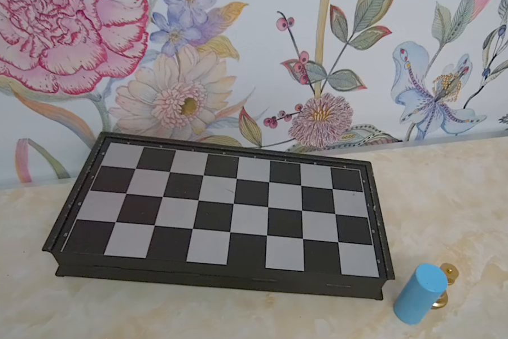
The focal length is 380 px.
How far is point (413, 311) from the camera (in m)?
0.358
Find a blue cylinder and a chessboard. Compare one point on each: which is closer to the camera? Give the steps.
Blue cylinder: pixel (425, 286), depth ≈ 33.4 cm
Chessboard: pixel (185, 213), depth ≈ 37.4 cm
Depths: 33.4 < 37.4
Closer to the camera: blue cylinder
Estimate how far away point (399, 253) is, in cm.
42.9
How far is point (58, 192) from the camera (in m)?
0.418
